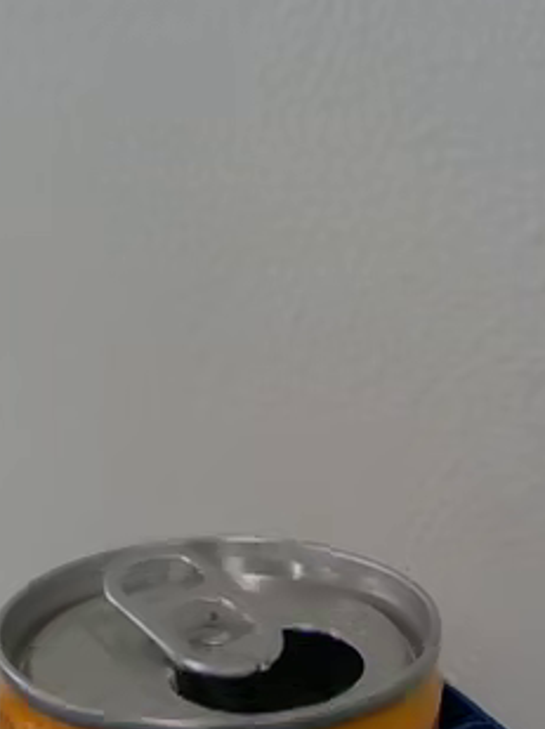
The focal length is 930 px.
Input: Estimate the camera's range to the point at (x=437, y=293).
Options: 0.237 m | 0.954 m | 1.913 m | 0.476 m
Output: 0.237 m
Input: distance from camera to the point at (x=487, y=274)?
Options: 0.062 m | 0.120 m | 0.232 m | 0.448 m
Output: 0.232 m
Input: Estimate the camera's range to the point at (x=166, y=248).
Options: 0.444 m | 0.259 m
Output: 0.259 m
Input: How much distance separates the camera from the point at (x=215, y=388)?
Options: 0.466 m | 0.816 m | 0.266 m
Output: 0.266 m
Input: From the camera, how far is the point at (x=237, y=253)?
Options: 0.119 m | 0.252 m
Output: 0.252 m
